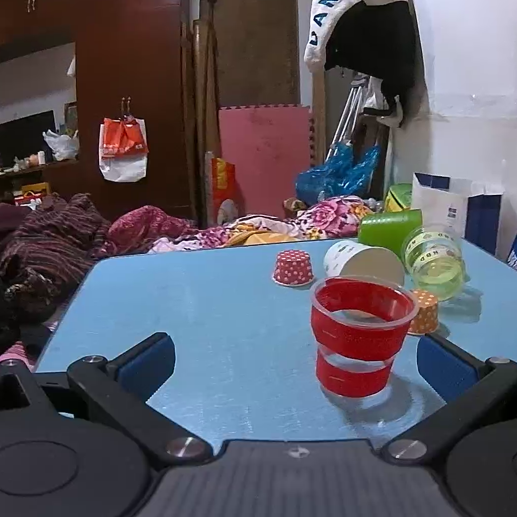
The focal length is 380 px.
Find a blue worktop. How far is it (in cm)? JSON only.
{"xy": [213, 315], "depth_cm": 37.9}
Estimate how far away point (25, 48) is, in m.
1.92
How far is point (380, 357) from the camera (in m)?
0.24
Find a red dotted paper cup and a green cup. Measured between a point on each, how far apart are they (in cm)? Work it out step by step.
Red dotted paper cup: at (293, 267), depth ≈ 43.6 cm
Green cup: at (388, 225), depth ≈ 47.6 cm
Difference across the image ≈ 13.2 cm
Depth difference = 47.6 - 43.6 = 4.0 cm
Straight-line distance = √(difference across the image² + depth difference²) = √(13.2² + 4.0²) = 13.8 cm
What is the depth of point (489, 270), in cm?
47.7
